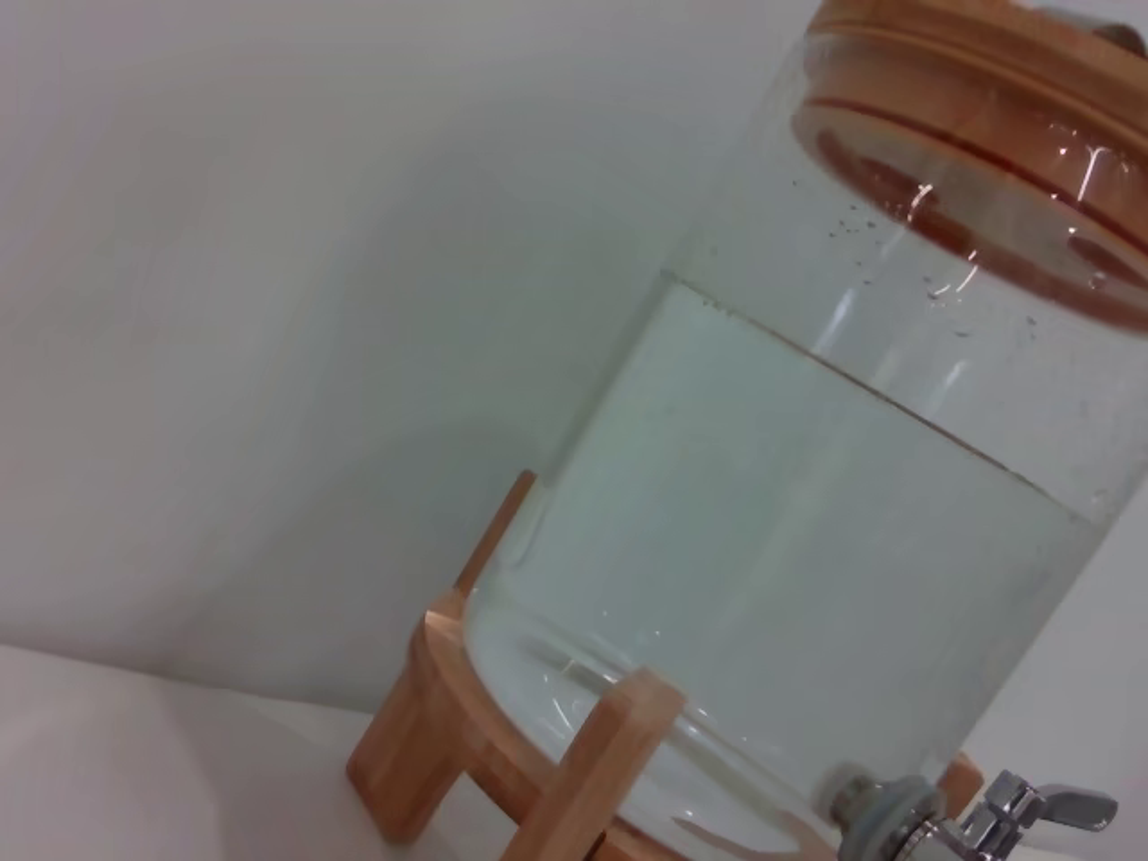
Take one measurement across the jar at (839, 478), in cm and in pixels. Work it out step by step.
True size ≈ 21.2 cm
Endpoints: (633, 824), (1101, 42)
Size in the image = √((1101 - 633)² + (824 - 42)²) = 911 px
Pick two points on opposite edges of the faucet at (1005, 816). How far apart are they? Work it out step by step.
True size ≈ 7.6 cm
Endpoints: (831, 816), (1114, 816)
Size in the image = 1114 - 831 = 283 px
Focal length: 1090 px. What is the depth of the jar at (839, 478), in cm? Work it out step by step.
Distance from the camera = focal length · true size / size in the image = 1090 · 21.2 / 911 = 25.4 cm
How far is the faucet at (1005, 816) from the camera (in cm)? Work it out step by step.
Distance from the camera = focal length · true size / size in the image = 1090 · 7.6 / 283 = 29.3 cm
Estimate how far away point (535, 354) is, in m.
0.432
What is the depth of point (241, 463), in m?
0.400
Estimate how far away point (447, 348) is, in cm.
41.5
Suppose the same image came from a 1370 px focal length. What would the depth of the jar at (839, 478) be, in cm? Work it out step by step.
Distance from the camera = focal length · true size / size in the image = 1370 · 21.2 / 911 = 31.9 cm
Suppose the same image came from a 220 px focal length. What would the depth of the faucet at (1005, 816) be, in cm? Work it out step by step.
Distance from the camera = focal length · true size / size in the image = 220 · 7.6 / 283 = 5.9 cm
